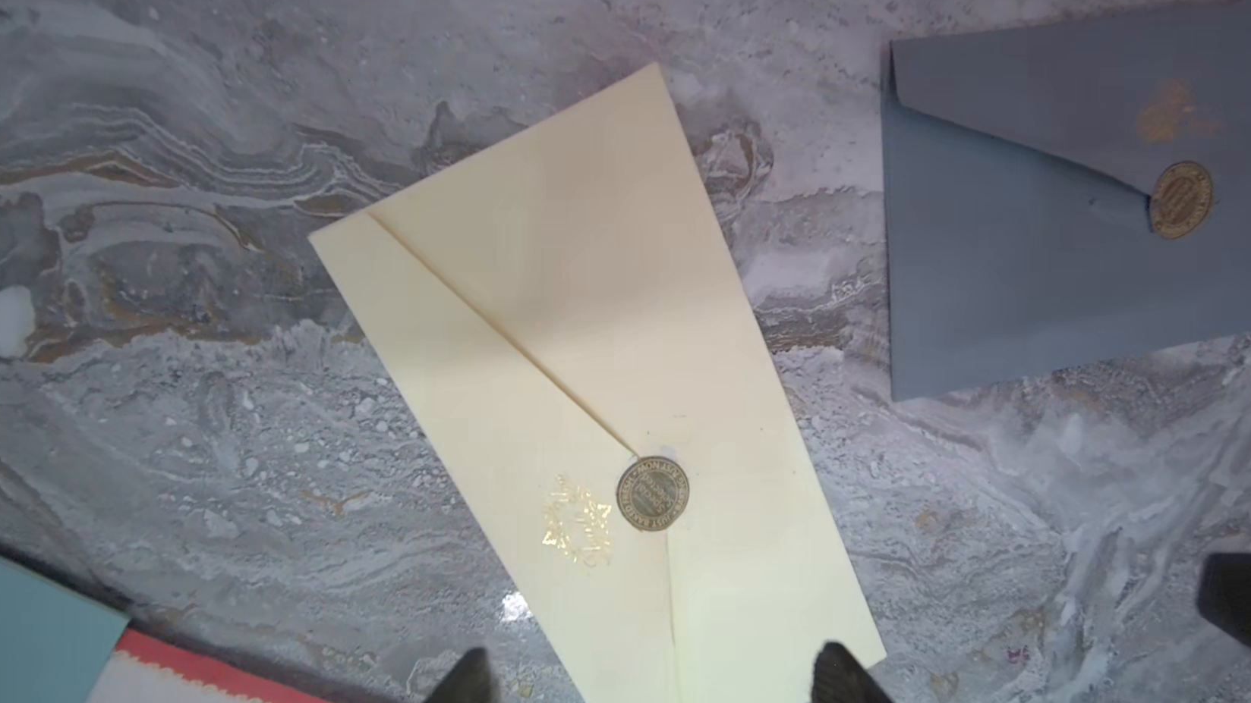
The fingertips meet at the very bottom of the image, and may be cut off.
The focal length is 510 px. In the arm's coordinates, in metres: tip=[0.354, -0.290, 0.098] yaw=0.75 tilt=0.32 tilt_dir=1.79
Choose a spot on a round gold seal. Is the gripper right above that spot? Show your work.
Round gold seal: at (655, 480)
Spot straight below the gripper: (617, 488)
Gap right in the image ≈ 0.013 m
Gap up in the image ≈ 0.002 m
Image right, in the arm's axes = (cos(yaw), sin(yaw)) = (cos(0.75), sin(0.75)) = (0.732, 0.682)
Image up, in the arm's axes = (-sin(yaw), cos(yaw)) = (-0.682, 0.732)
Move = gap right × image right + gap up × image up = 0.013 × (0.732, 0.682) + 0.002 × (-0.682, 0.732) = (0.008, 0.010) m
Target = tip + move = (0.354, -0.290) + (0.008, 0.010) = (0.362, -0.280) m
Length of the move = √(0.008² + 0.010²) = 0.013 m
Lined up (within 0.02 m)? 0.013 < 0.02, so yes
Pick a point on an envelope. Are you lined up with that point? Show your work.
Envelope: at (538, 281)
Spot straight below the gripper: (617, 488)
Gap right in the image ≈ -0.024 m
Gap up in the image ≈ 0.066 m
Image right, in the arm's axes = (cos(yaw), sin(yaw)) = (cos(0.75), sin(0.75)) = (0.732, 0.682)
Image up, in the arm's axes = (-sin(yaw), cos(yaw)) = (-0.682, 0.732)
Move = gap right × image right + gap up × image up = -0.024 × (0.732, 0.682) + 0.066 × (-0.682, 0.732) = (-0.063, 0.032) m
Target = tip + move = (0.354, -0.290) + (-0.063, 0.032) = (0.291, -0.258) m
Length of the move = √((-0.063)² + 0.032²) = 0.071 m
Lined up (within 0.02 m)? 0.071 ≥ 0.02, so no
